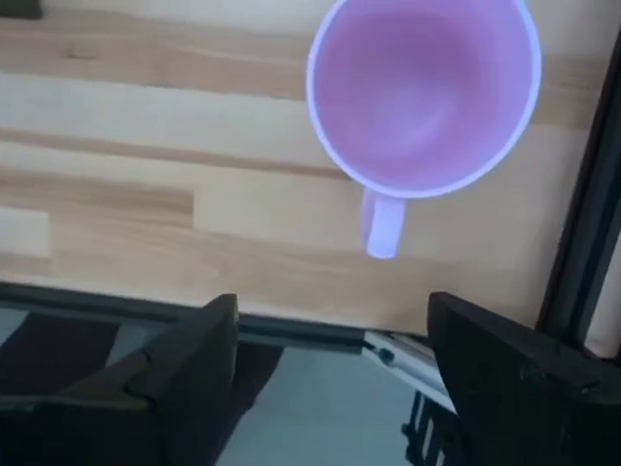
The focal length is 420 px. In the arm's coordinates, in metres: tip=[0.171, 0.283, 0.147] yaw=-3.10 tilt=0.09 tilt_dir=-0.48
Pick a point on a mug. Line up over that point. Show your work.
Mug: pixel (424, 70)
Going straight down, the gripper lands at: (329, 185)
Gap right in the picture ≈ 0.052 m
Gap up in the picture ≈ 0.067 m
Picture right, in the arm's axes = (cos(yaw), sin(yaw)) = (cos(-3.10), sin(-3.10)) = (-0.999, -0.042)
Picture up, in the arm's axes = (-sin(yaw), cos(yaw)) = (0.042, -0.999)
Move = gap right * picture right + gap up * picture up = 0.052 * (-0.999, -0.042) + 0.067 * (0.042, -0.999) = (-0.049, -0.069) m
Goal = tip + move = (0.171, 0.283) + (-0.049, -0.069) = (0.122, 0.214) m
Length of the move = sqrt((-0.049)^2 + (-0.069)^2) = 0.085 m
Lined up to begin with (within 0.02 m)? 0.085 >= 0.02, so no
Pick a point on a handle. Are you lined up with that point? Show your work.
Handle: pixel (384, 209)
Going straight down, the gripper lands at: (329, 185)
Gap right in the picture ≈ 0.024 m
Gap up in the picture ≈ 0.005 m, ignoring height (the point only appears below the landing spot because of the viewpoint)
Picture right, in the arm's axes = (cos(yaw), sin(yaw)) = (cos(-3.10), sin(-3.10)) = (-0.999, -0.042)
Picture up, in the arm's axes = (-sin(yaw), cos(yaw)) = (0.042, -0.999)
Move = gap right * picture right + gap up * picture up = 0.024 * (-0.999, -0.042) + 0.005 * (0.042, -0.999) = (-0.024, -0.006) m
Goal = tip + move = (0.171, 0.283) + (-0.024, -0.006) = (0.147, 0.277) m
Length of the move = sqrt((-0.024)^2 + (-0.006)^2) = 0.025 m
Lined up (within 0.02 m)? 0.025 >= 0.02, so no
